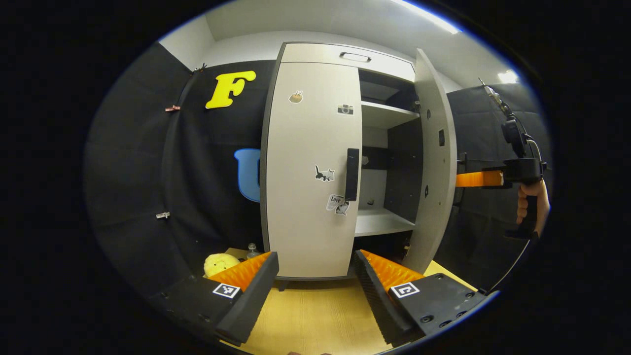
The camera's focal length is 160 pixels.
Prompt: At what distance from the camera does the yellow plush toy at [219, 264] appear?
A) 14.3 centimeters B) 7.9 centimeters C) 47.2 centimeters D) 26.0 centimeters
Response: C

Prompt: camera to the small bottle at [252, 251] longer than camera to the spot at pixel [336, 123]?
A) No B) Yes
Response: B

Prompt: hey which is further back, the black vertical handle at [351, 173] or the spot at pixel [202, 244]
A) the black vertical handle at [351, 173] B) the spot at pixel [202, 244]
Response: B

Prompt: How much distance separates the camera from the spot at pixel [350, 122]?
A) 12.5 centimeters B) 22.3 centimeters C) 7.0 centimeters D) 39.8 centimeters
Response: D

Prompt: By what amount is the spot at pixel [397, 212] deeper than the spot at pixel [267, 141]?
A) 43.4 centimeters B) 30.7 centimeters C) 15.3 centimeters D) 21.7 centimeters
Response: D

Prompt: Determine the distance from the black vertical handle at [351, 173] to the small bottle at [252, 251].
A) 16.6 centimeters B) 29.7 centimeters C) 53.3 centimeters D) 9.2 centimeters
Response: C

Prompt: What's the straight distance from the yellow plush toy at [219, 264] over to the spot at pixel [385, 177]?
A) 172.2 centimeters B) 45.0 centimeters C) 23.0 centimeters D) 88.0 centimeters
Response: D

